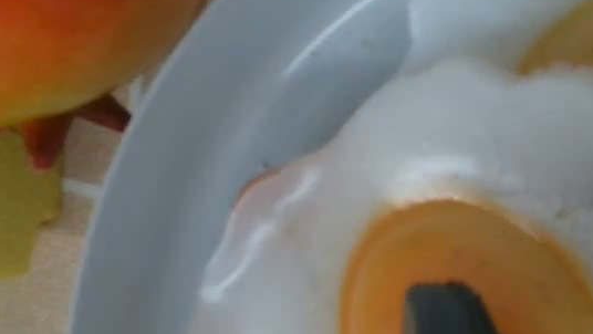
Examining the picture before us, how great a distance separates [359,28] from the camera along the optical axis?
0.16 meters

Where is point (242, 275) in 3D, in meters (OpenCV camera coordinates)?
(-0.007, 0.015, 0.135)

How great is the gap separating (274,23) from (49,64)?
37 mm

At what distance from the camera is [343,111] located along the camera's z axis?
16.1cm

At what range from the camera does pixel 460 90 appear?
123 mm

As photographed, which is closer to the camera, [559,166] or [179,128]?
[559,166]

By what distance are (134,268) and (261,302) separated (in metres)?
0.05

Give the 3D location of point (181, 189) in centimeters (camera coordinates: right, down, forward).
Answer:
(-2.0, 0.4, 17.6)

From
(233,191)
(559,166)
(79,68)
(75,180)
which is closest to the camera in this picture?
(559,166)

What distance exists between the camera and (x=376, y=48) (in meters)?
0.16

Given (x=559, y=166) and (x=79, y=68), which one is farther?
(x=79, y=68)

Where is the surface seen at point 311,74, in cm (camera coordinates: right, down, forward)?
(0.2, -1.5, 16.4)

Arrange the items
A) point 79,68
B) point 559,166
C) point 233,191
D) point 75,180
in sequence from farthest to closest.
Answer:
point 75,180 > point 233,191 > point 79,68 > point 559,166

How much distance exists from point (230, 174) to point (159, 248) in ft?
0.06

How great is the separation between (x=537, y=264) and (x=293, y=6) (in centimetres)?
6.5

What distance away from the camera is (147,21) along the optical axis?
0.511ft

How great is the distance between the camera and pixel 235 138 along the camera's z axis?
0.17 metres

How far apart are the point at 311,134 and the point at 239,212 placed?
3.0cm

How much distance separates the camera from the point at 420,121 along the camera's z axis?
0.12 meters

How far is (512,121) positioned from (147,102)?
70 millimetres

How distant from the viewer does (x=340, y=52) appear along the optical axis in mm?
160

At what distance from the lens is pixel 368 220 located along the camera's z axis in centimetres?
12.7

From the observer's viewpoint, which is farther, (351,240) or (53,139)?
(53,139)
